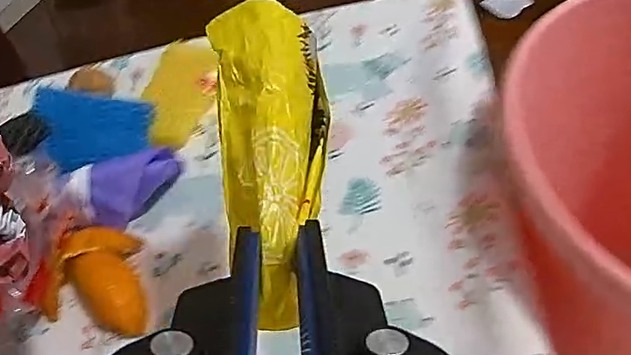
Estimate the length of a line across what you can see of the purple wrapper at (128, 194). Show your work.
Real size ≈ 3.4 cm
Opposite edges: (117, 158), (136, 219)
Size in the image = √((136 - 117)² + (219 - 158)²) = 64 px
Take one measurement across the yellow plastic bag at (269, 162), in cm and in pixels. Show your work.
Real size ≈ 2.8 cm
Opposite edges: (222, 168), (325, 157)
Size in the image = √((325 - 222)² + (168 - 157)²) = 104 px
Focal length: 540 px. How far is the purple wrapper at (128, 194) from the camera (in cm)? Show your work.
Depth = focal length · real size / size in the image = 540 · 3.4 / 64 = 28.7 cm
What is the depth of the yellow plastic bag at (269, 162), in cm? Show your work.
Depth = focal length · real size / size in the image = 540 · 2.8 / 104 = 14.5 cm
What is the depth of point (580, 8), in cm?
25.5
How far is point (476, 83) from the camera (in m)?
0.281
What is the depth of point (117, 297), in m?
0.232
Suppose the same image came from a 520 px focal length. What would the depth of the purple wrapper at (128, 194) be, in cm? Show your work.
Depth = focal length · real size / size in the image = 520 · 3.4 / 64 = 27.6 cm
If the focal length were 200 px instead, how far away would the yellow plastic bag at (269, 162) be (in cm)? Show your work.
Depth = focal length · real size / size in the image = 200 · 2.8 / 104 = 5.4 cm
